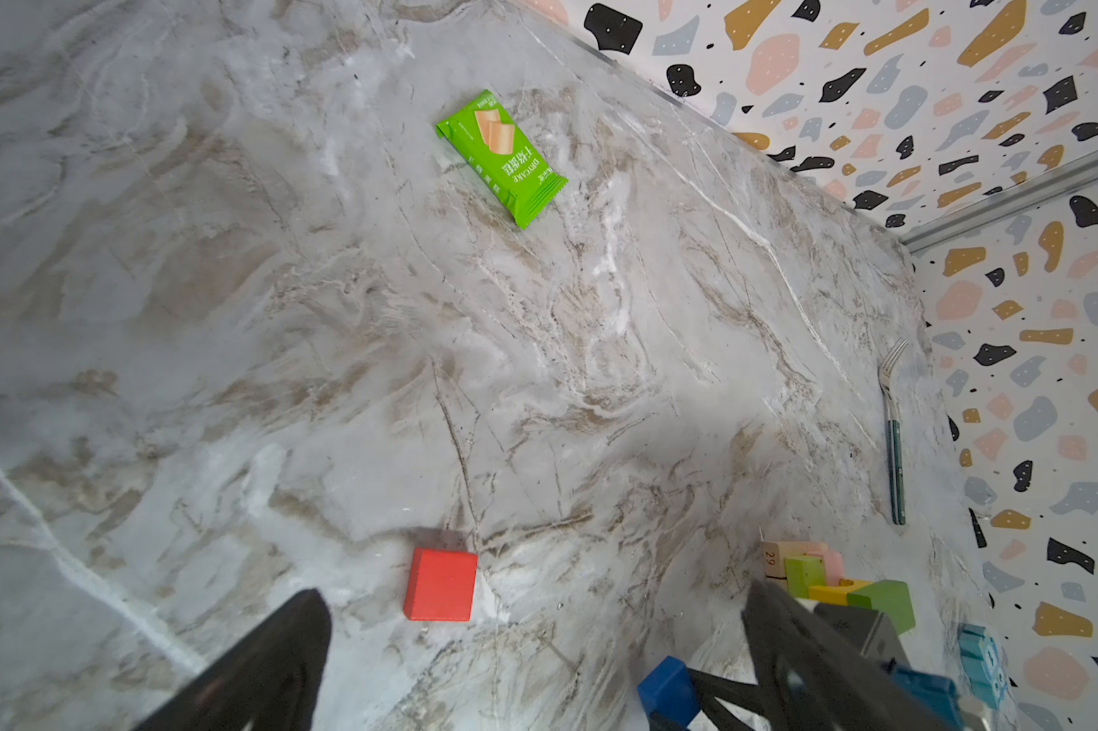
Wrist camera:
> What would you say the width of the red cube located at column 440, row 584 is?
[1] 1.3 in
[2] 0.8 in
1
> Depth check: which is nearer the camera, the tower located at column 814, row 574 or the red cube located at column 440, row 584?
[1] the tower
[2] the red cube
2
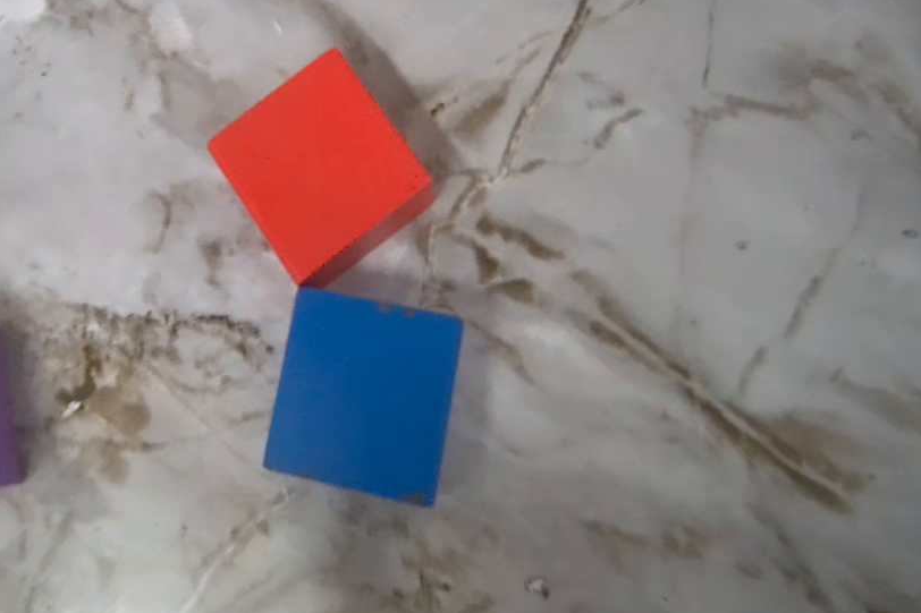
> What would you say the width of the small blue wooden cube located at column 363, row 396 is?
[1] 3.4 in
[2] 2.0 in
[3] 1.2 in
3
